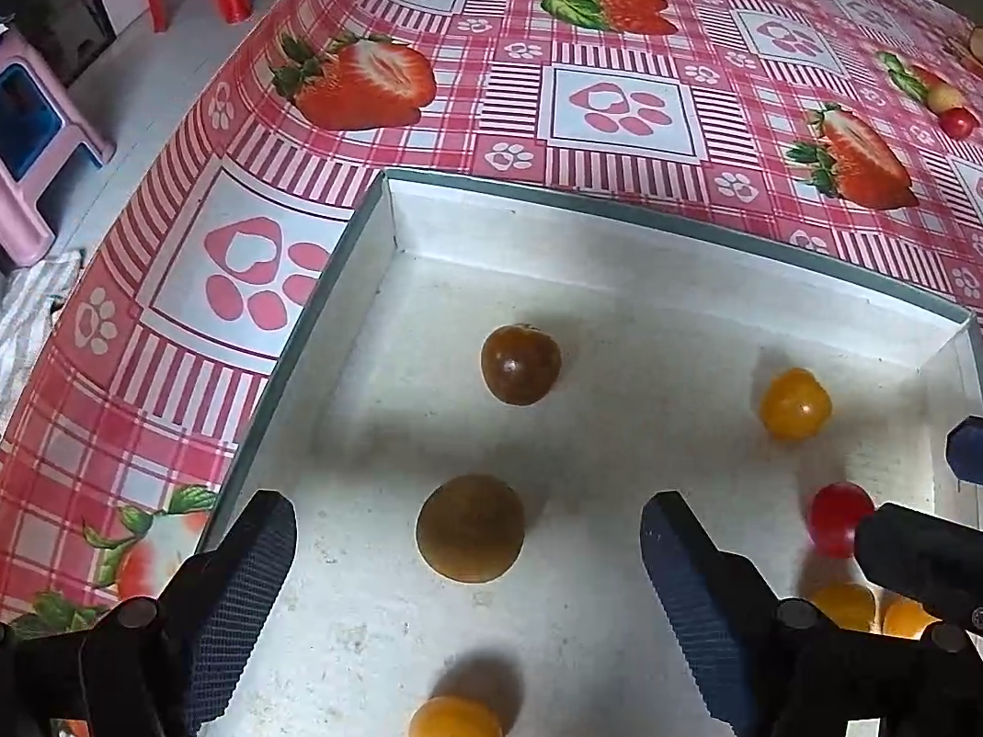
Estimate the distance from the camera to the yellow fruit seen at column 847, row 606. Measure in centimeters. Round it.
About 11 centimeters.
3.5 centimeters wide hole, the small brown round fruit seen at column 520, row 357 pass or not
Yes.
